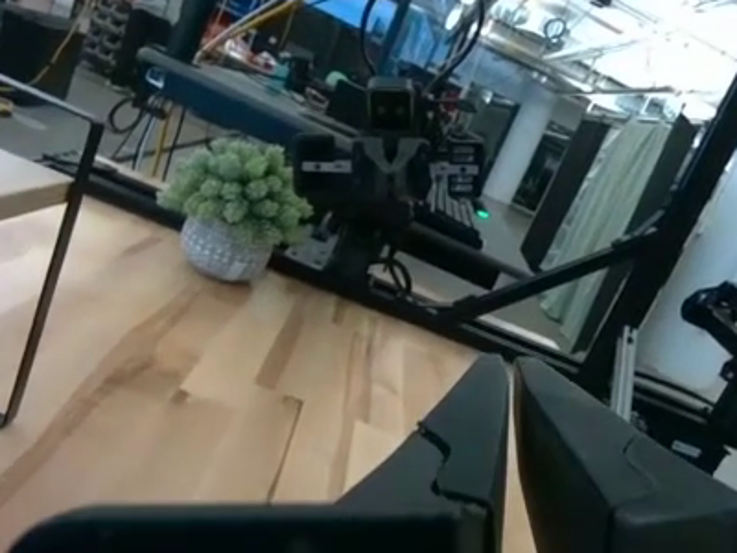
Which of the surface at (702, 43) and the surface at (367, 281) is at the front, depth-wise? Answer in a sentence.
Between the surface at (702, 43) and the surface at (367, 281), the one more in the foreground is the surface at (367, 281).
Which is farther out, the surface at (531, 395) or the surface at (513, 61)? Answer in a sentence.
Measured from the camera, the farther of the surface at (531, 395) and the surface at (513, 61) is the surface at (513, 61).
Can you tell how far the surface at (424, 91) is from the camera? No need to be exact. Answer in a sentence.
Seen from the camera, the surface at (424, 91) lies at a depth of 62 cm.
